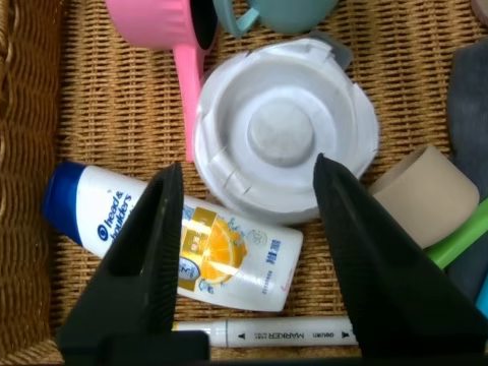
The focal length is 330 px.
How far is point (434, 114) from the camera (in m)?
0.226
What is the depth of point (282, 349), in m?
0.197
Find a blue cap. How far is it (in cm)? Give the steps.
Position in the image: (59, 203)
Edge pixels: (62, 232), (65, 162)
Size in pixels = √((65 − 62)² + (232 − 162)²) = 70 px
Real size ≈ 4.7 cm
Distance = focal length × real size ÷ size in pixels = 330 × 4.7 ÷ 70 = 22.2 cm
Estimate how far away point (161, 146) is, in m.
0.243
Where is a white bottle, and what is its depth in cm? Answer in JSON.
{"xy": [240, 252], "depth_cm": 19.0}
